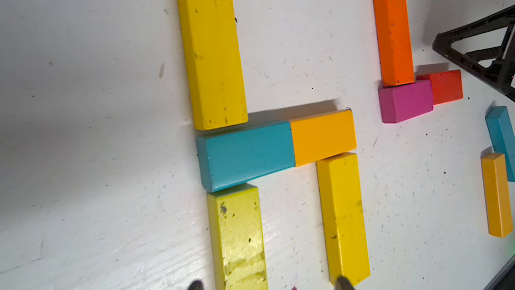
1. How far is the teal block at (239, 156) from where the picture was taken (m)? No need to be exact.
Its depth is about 0.18 meters.
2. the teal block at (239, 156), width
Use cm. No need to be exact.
Probably around 3 centimeters.
